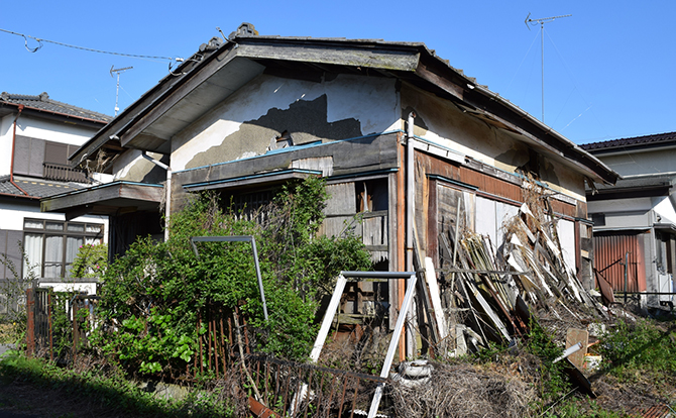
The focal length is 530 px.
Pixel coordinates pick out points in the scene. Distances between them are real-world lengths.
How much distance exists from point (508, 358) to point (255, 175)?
4.32 metres

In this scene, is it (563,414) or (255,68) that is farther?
(255,68)

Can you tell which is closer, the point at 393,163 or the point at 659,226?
the point at 393,163

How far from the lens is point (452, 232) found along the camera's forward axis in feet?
25.1

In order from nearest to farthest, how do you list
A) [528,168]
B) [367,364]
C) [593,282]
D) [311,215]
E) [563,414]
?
1. [563,414]
2. [367,364]
3. [311,215]
4. [528,168]
5. [593,282]

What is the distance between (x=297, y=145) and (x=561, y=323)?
15.3 ft

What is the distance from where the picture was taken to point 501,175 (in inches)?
367

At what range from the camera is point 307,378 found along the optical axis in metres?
5.27

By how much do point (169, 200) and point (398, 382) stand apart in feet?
21.1

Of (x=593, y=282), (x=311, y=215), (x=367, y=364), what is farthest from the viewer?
(x=593, y=282)

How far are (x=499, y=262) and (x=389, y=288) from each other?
7.35 feet

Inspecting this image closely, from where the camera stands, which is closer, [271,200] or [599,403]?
[599,403]

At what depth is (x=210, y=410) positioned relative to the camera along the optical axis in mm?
5555

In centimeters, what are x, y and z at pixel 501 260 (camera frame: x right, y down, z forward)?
(251, 80, 815)

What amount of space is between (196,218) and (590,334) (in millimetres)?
6443

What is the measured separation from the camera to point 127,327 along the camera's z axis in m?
6.54

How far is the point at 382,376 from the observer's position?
4.76 metres

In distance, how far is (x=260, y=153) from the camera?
873cm

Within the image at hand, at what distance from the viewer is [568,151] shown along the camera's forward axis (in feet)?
35.4

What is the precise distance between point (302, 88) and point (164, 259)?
3.43 metres

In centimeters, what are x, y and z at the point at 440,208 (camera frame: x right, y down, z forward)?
(146, -1, 756)

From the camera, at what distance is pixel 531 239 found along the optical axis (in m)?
9.64

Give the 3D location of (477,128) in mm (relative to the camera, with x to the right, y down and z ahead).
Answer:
(2312, -1327, 8797)
